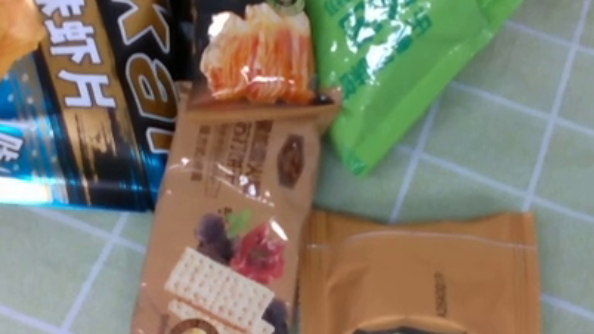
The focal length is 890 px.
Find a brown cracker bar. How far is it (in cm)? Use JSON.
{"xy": [220, 281], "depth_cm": 30.2}
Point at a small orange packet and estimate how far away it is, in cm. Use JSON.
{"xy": [417, 284], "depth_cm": 30.3}
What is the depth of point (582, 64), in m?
0.381
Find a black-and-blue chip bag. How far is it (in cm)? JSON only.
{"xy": [62, 45], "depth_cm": 31.8}
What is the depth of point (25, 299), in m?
0.311
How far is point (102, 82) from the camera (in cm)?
32.0
